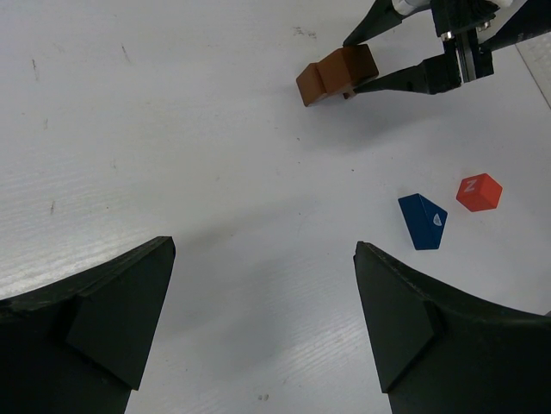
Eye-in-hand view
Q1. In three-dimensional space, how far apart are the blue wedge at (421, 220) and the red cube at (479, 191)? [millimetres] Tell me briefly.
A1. My estimate is 84 mm.

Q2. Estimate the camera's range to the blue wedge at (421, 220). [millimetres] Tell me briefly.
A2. It's roughly 332 mm from the lens.

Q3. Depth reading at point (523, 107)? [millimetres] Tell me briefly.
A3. 461 mm from the camera.

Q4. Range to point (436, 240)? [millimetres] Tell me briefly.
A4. The camera is 325 mm from point (436, 240).

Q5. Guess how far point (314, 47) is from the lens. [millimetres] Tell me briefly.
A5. It's roughly 341 mm from the lens.

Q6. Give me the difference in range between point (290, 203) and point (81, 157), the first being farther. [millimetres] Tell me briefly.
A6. By about 58 mm.

